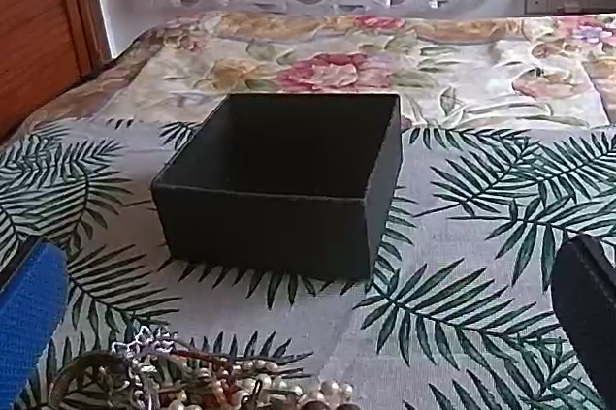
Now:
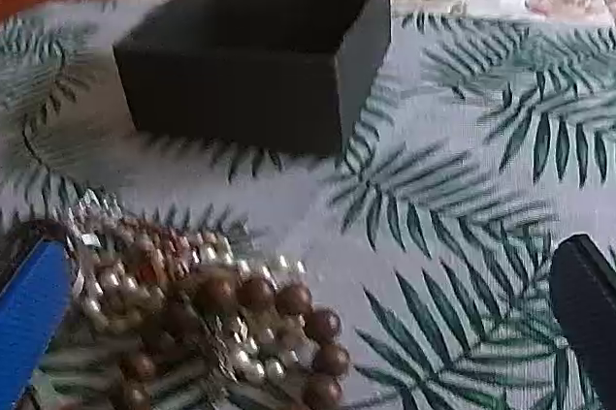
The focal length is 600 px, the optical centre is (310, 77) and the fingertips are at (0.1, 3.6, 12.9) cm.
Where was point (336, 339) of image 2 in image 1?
out of view
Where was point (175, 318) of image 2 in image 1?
out of view
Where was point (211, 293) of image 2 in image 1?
out of view
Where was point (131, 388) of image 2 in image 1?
out of view
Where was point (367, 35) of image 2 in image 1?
[385, 167]
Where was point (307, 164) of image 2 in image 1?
[338, 289]
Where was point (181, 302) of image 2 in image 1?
out of view
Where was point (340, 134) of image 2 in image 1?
[367, 261]
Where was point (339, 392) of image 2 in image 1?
out of view
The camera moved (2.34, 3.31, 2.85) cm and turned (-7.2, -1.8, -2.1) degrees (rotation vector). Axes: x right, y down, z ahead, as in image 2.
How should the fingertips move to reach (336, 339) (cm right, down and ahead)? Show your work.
Same point in image 1: out of view, so can't triangulate
Estimated depth: about 20.7 cm
Right of the camera: about 1.0 cm
Down from the camera: about 9.7 cm
From the fingertips = (right, down, depth) - fingertips = (1.0, 9.7, 20.7) - (0.1, 3.6, 12.9) = (0.9, 6.1, 7.8) cm
Would the fingertips close on that exact spot? no
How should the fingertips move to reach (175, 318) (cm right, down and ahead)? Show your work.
Same point in image 1: out of view, so can't triangulate
Estimated depth: about 19.5 cm
Right of the camera: about -4.8 cm
Down from the camera: about 8.5 cm
From the fingertips = (right, down, depth) - fingertips = (-4.8, 8.5, 19.5) - (0.1, 3.6, 12.9) = (-4.9, 4.9, 6.6) cm
Would the fingertips close on that exact spot? no
